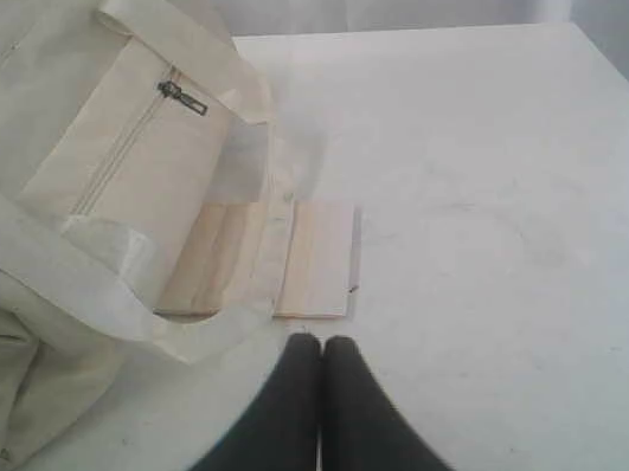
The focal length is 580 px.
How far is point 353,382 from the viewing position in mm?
96

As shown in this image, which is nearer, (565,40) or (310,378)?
(310,378)

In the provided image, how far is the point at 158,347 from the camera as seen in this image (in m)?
0.285

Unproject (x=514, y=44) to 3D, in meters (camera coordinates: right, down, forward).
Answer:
(0.211, -0.202, 0.613)

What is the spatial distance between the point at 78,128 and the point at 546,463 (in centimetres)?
31.2

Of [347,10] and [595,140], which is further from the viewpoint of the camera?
[347,10]

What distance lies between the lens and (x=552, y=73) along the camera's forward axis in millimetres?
552

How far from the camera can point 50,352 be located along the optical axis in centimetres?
28.1

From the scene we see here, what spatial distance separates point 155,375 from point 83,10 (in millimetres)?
258

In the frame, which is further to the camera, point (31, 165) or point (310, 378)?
point (31, 165)

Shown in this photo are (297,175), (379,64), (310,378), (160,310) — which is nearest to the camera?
(310,378)

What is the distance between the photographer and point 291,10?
744mm

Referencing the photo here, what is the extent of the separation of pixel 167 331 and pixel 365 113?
11.98 inches

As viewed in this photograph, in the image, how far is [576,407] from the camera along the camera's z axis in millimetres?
276

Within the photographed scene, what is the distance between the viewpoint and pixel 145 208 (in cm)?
32.7

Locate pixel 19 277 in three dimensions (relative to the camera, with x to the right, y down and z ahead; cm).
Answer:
(-12.4, 1.8, 25.0)

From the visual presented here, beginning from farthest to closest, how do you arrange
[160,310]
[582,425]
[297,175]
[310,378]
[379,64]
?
[379,64]
[297,175]
[160,310]
[582,425]
[310,378]

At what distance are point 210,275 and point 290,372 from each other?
0.894 feet

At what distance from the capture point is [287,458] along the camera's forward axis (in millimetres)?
74

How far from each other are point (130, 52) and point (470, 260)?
0.884ft

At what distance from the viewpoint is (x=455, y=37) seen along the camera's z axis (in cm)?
63.9

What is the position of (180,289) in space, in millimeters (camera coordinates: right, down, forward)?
(-81, 33, 355)

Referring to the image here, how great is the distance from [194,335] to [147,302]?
0.031 m
